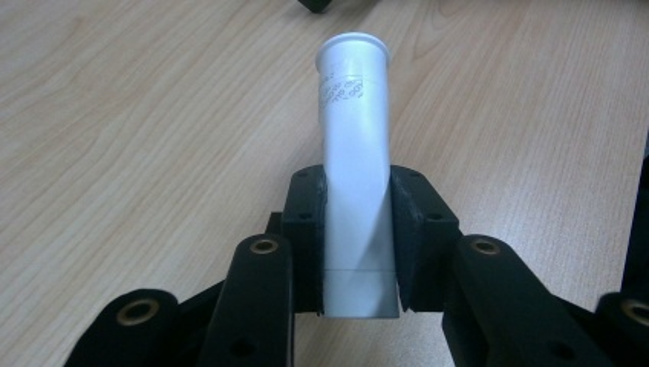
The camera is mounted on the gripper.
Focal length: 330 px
object width the white plastic tube seen at (352, 164) (inches): 0.7
the white plastic tube seen at (352, 164) major axis length (inches): 3.3
the white plastic tube seen at (352, 164) z-depth (inches): 3.8
